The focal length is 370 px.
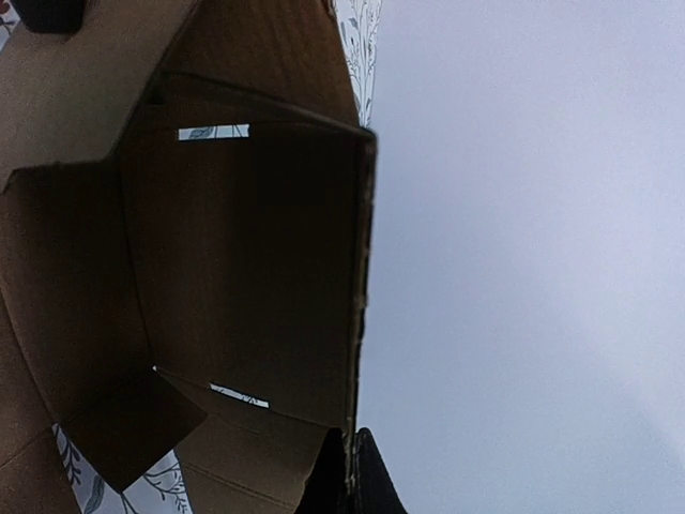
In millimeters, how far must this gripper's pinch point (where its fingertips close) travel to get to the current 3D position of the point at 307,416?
47

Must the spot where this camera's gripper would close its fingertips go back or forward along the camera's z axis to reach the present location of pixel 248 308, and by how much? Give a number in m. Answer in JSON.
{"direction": "forward", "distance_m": 0.038}

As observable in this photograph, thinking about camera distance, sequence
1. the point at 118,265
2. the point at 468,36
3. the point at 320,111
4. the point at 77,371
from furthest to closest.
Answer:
the point at 468,36 > the point at 118,265 > the point at 77,371 > the point at 320,111

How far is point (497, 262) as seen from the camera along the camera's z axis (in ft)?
1.413

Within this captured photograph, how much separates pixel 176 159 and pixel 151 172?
16mm

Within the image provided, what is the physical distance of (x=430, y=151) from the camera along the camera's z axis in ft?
1.464

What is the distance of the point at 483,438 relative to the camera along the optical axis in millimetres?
446

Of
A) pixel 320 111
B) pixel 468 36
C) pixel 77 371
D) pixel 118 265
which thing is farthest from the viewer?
pixel 468 36

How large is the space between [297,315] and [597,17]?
0.566m

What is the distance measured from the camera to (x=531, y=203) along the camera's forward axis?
0.413 meters

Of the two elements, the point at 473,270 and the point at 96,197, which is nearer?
the point at 96,197

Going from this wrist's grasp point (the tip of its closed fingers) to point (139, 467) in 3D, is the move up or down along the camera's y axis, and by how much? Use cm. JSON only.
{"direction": "down", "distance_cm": 3.2}

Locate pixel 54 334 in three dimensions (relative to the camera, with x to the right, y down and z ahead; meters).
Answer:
(-0.108, 0.030, 0.104)

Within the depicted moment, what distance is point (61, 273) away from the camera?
0.108m

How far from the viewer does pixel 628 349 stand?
37.8cm

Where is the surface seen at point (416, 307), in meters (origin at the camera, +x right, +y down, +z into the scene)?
(0.094, 0.069, 0.465)

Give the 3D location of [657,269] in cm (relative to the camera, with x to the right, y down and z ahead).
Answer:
(41.6, 1.9, 36.0)

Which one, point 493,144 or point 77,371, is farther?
point 493,144

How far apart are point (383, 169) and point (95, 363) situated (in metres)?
0.409

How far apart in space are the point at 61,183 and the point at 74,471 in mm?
124

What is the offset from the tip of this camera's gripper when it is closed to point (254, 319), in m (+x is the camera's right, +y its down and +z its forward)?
(-0.035, -0.029, 0.039)

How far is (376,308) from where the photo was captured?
483 mm

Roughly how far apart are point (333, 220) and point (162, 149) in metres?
0.072

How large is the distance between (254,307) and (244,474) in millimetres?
100

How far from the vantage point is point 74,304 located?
0.114m

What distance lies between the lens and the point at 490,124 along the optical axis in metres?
0.420
